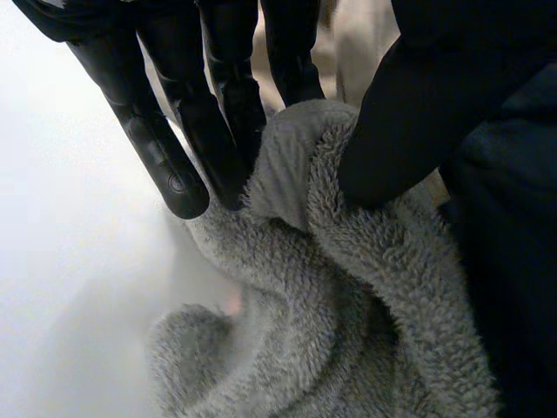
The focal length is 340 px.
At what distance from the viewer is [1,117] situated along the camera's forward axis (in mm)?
372

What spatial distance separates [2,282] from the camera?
30.7 cm

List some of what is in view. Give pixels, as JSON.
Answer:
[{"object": "fleece", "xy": [348, 297]}]
